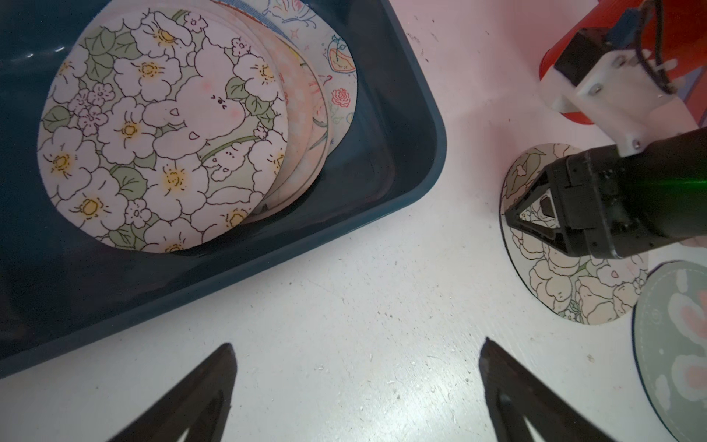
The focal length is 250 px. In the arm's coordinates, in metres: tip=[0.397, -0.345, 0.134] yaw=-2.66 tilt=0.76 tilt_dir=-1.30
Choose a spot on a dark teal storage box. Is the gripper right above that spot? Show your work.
Dark teal storage box: at (420, 152)
Going straight down, the gripper lands at: (328, 321)
Error right in the image ≈ 0.065 m
Error up in the image ≈ 0.120 m
Image right, in the arm's axes = (cos(yaw), sin(yaw)) = (cos(-2.66), sin(-2.66)) = (-0.886, -0.463)
Image up, in the arm's axes = (-sin(yaw), cos(yaw)) = (0.463, -0.886)
Move = error right * image right + error up * image up = 0.065 * (-0.886, -0.463) + 0.120 * (0.463, -0.886) = (-0.002, -0.136) m
Goal = tip + move = (0.397, -0.345) + (-0.002, -0.136) = (0.395, -0.481) m
Distance to move = sqrt((-0.002)^2 + (-0.136)^2) = 0.136 m
Lined up (within 0.02 m)? 0.136 >= 0.02, so no
